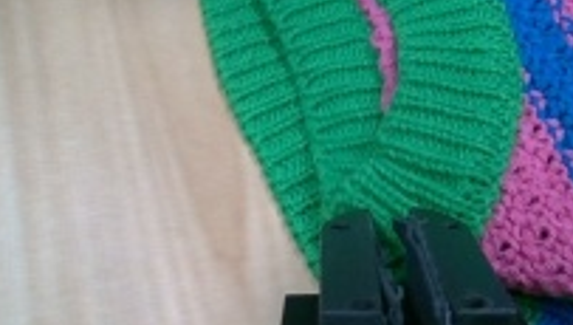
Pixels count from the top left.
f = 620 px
| the spot at pixel (520,57) camera distance | 11.7 cm. |
| larger camera distance the spot at pixel (362,173) or the spot at pixel (4,117) | The spot at pixel (4,117). |
| the spot at pixel (546,185) depth | 9.5 cm. |
| distance between the spot at pixel (4,117) and the spot at pixel (546,185) | 11.6 cm. |
| depth at the spot at pixel (441,224) | 8.9 cm. |
| 3D distance between the spot at pixel (478,105) and the spot at pixel (441,224) | 2.7 cm. |
| the spot at pixel (478,105) depth | 10.6 cm. |
| 3D distance between the spot at pixel (520,57) and the spot at pixel (501,247) | 4.3 cm. |
